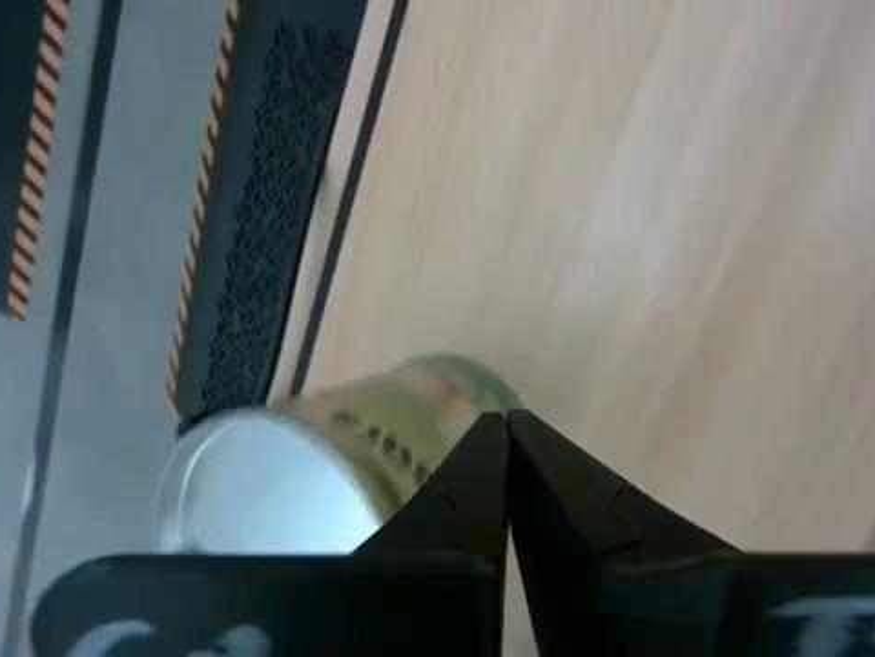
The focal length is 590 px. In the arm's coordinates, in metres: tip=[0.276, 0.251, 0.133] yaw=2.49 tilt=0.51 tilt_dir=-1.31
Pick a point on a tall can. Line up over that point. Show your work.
Tall can: pixel (288, 477)
Going straight down, the gripper lands at: (595, 380)
Offset right in the image ≈ -0.052 m
Offset up in the image ≈ -0.014 m
Image right, in the arm's axes = (cos(yaw), sin(yaw)) = (cos(2.49), sin(2.49)) = (-0.795, 0.606)
Image up, in the arm's axes = (-sin(yaw), cos(yaw)) = (-0.606, -0.795)
Move = offset right × image right + offset up × image up = -0.052 × (-0.795, 0.606) + (-0.014) × (-0.606, -0.795) = (0.050, -0.020) m
New position = tip + move = (0.276, 0.251) + (0.050, -0.020) = (0.326, 0.231) m
Length of the move = √(0.050² + (-0.020)²) = 0.054 m
Lined up before the move (within 0.02 m)? 0.054 ≥ 0.02, so no
